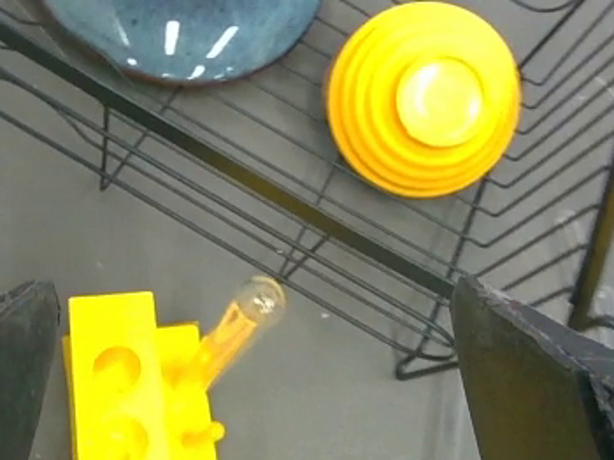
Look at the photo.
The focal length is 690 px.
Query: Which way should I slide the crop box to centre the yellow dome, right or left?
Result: right
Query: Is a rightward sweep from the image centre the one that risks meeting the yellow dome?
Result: yes
